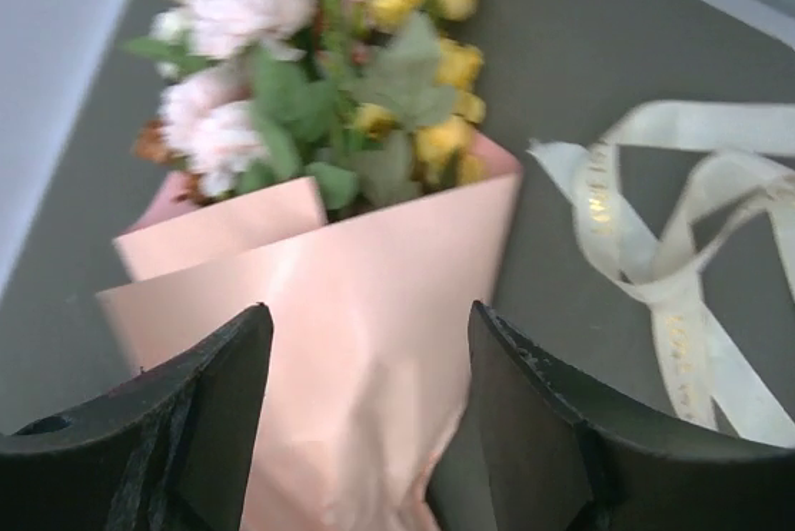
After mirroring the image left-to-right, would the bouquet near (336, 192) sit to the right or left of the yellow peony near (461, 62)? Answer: right
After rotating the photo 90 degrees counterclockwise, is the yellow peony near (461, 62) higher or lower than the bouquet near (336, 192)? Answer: higher
